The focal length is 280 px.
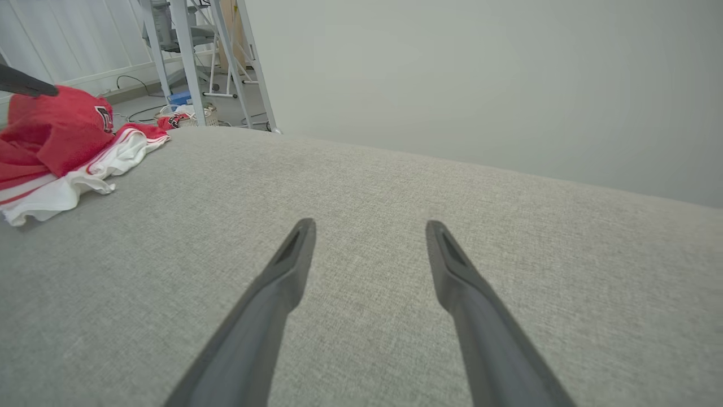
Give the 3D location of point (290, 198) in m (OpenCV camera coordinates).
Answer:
(-0.064, -0.004, 0.252)

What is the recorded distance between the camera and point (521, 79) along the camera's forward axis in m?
0.418

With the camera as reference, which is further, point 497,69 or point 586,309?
point 497,69

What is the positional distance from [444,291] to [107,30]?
3565mm

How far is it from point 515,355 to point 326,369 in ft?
0.321

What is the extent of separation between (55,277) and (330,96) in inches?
21.56

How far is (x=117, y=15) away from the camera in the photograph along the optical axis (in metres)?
2.338

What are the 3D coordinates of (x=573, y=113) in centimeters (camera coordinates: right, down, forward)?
(32.0, -13.6, 40.5)

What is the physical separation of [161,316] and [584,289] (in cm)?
24.9

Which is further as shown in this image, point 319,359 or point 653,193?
point 653,193

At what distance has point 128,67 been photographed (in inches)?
98.51

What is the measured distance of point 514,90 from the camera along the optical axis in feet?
1.411

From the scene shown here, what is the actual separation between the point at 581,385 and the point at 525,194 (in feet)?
0.532

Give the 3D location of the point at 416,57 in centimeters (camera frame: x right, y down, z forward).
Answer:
(9.8, -25.7, 48.1)

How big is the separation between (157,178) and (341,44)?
416 mm

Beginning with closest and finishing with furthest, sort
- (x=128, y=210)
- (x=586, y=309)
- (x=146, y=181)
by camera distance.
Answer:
(x=586, y=309) → (x=128, y=210) → (x=146, y=181)

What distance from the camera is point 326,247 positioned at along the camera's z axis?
7.72 inches

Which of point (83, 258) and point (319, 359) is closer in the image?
point (319, 359)

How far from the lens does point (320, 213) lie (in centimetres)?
22.9

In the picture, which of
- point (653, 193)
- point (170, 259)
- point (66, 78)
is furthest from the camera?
point (66, 78)

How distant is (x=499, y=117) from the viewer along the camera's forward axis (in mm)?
464

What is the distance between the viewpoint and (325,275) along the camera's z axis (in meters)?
0.176

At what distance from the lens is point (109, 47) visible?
2377mm
